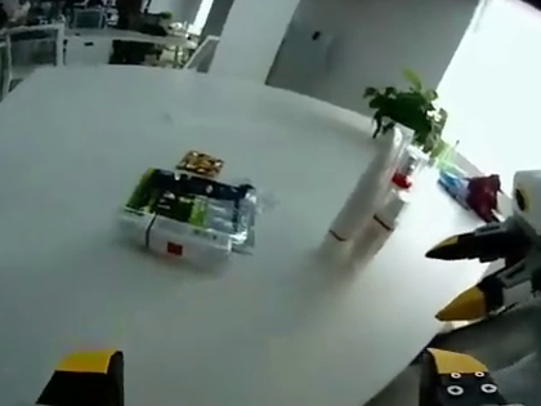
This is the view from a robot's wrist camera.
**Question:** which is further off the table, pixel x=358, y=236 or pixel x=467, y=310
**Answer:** pixel x=467, y=310

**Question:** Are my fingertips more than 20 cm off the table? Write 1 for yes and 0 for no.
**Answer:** 0

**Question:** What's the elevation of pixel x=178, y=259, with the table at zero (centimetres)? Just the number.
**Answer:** 0.0

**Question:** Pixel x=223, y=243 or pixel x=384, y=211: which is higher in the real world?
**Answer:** pixel x=384, y=211

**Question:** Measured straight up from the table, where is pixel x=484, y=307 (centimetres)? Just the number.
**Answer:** 11.7

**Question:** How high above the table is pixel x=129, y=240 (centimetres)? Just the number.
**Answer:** 0.0

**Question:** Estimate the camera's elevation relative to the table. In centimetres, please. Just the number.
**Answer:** 21.1

